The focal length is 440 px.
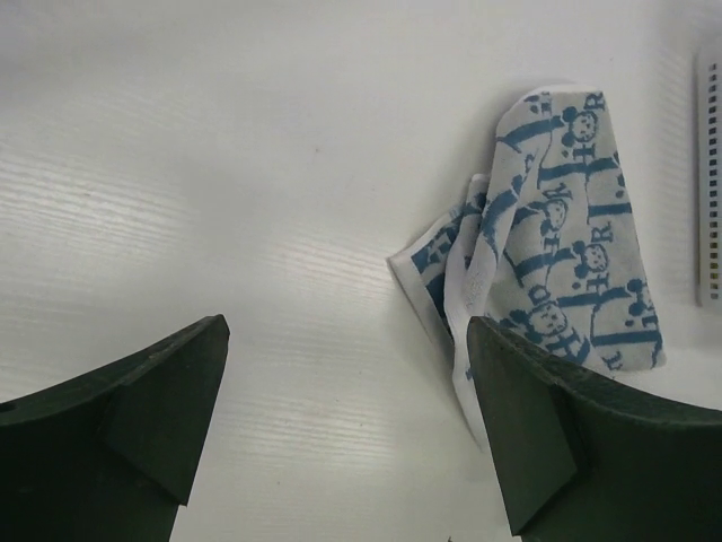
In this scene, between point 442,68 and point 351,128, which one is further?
point 442,68

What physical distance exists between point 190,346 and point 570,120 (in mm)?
349

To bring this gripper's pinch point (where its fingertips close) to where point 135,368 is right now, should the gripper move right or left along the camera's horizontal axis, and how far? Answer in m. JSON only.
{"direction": "left", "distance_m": 0.045}

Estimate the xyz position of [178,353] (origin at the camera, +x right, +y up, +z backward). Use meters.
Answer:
(-0.047, -0.020, -0.112)

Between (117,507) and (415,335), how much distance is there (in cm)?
24.1

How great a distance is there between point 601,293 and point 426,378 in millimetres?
175

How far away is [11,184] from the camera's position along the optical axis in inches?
8.17

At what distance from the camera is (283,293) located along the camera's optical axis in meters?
0.268

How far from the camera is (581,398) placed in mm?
79

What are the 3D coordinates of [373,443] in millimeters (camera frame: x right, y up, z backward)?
(7, -112, -298)

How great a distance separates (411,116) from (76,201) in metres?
0.209

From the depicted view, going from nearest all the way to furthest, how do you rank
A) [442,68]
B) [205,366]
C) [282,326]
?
[205,366] < [282,326] < [442,68]

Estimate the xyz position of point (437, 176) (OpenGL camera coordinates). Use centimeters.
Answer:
(5.2, 7.2, -31.5)

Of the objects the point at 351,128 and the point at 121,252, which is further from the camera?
the point at 351,128

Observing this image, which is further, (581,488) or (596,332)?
(596,332)

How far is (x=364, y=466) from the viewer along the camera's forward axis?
0.967ft

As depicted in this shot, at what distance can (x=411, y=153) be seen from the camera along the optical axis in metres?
0.305

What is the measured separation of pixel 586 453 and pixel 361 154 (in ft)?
0.803

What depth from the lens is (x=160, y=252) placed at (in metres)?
0.237

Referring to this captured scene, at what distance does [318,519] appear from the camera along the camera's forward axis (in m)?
0.281

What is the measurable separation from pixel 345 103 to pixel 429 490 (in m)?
0.275

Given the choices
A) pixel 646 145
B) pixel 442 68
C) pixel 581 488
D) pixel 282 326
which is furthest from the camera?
pixel 646 145

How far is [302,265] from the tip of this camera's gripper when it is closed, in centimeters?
12.9

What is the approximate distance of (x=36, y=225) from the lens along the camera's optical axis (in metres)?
0.212

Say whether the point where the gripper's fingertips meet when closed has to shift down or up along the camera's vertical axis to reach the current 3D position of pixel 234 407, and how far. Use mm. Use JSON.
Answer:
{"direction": "down", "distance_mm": 59}

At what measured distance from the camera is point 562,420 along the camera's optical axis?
0.082 m

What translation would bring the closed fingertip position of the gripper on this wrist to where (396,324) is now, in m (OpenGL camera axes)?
(0.028, -0.016, -0.154)
